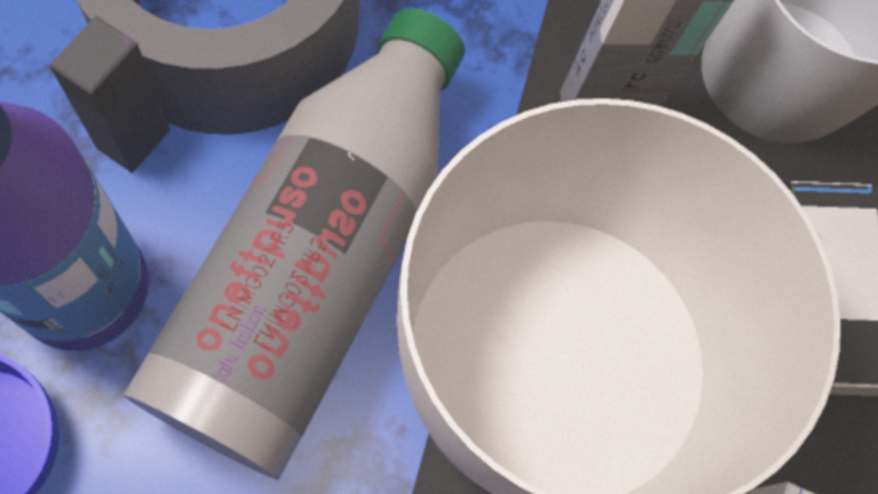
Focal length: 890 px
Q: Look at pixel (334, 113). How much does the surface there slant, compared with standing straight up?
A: 70°
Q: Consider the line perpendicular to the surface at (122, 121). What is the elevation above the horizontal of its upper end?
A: 0°
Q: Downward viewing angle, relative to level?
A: 68°
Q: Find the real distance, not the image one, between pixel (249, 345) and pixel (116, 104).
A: 101 millimetres
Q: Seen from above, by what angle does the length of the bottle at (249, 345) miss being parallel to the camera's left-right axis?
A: 64°
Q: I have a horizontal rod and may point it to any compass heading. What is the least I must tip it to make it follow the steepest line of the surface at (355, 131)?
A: 1°
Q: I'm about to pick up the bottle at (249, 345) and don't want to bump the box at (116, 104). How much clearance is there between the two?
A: 49 millimetres
